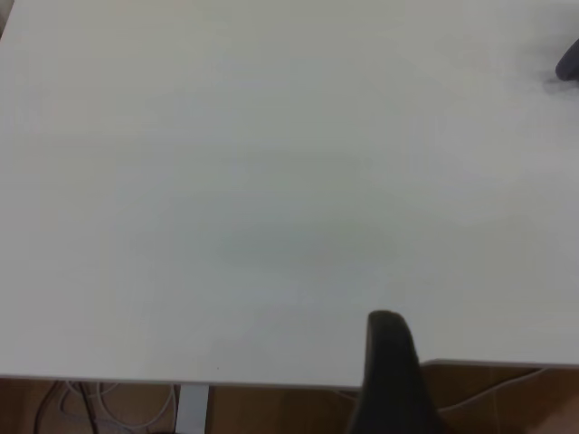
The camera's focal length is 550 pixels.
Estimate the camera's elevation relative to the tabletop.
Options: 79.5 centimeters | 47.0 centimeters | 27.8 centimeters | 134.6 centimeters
47.0 centimeters
